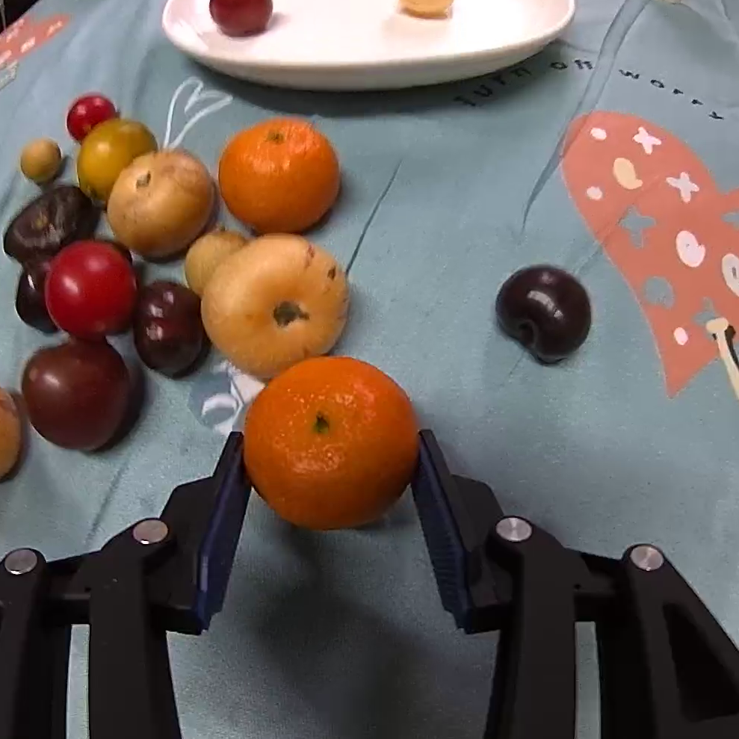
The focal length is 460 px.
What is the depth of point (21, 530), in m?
0.13
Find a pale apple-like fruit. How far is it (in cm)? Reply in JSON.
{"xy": [275, 303], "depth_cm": 13.2}
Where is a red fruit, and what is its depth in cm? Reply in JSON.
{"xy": [240, 6], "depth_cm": 21.2}
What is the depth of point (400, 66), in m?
0.16
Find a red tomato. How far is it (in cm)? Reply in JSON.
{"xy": [91, 289], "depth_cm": 12.4}
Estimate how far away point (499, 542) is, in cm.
7.2
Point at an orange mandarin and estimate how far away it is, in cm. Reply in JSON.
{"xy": [329, 441], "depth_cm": 9.7}
